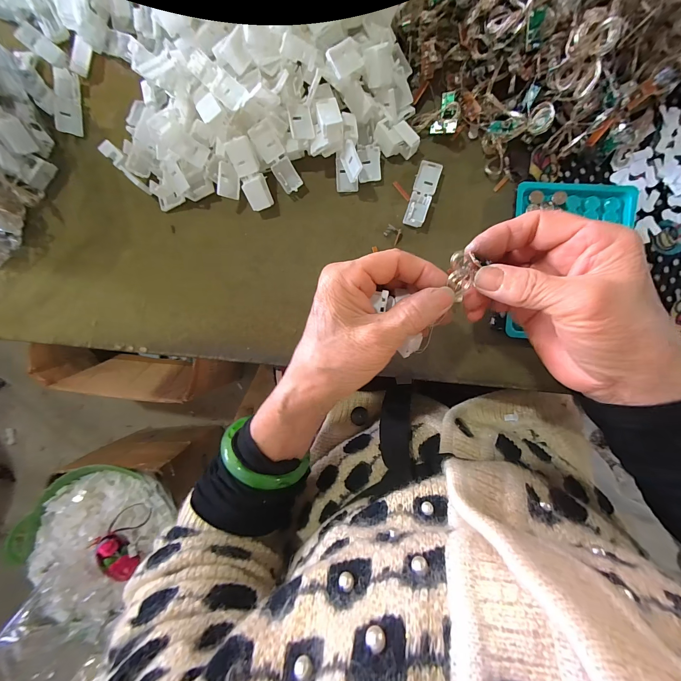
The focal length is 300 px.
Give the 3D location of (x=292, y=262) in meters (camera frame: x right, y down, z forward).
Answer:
(-0.045, -0.073, 0.284)

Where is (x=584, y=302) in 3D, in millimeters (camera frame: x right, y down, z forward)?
(123, -19, 153)

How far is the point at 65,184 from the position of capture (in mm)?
297

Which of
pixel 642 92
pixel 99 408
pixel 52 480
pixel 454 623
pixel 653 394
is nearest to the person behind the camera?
pixel 454 623

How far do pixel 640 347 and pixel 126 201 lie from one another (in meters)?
0.41

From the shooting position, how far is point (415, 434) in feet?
0.97

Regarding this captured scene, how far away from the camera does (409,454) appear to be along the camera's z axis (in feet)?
0.93

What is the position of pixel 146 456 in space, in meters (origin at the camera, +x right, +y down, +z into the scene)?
(-0.568, 0.340, 0.890)

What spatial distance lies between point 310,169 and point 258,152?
1.94 inches

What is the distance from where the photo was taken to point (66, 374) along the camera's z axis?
2.493 feet

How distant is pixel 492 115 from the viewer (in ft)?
0.86

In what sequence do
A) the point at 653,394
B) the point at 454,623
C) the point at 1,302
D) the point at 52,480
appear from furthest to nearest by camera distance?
the point at 52,480
the point at 1,302
the point at 653,394
the point at 454,623

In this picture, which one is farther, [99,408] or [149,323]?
[99,408]

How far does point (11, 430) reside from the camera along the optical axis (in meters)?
1.05

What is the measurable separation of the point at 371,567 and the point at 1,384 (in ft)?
4.92

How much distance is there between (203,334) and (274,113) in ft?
0.67

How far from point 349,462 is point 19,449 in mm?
1357

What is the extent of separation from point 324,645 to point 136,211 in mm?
363

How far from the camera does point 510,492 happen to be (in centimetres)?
19.4

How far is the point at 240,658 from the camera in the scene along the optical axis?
0.456 ft

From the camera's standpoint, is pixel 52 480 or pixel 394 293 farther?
pixel 52 480

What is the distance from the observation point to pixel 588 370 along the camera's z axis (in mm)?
174
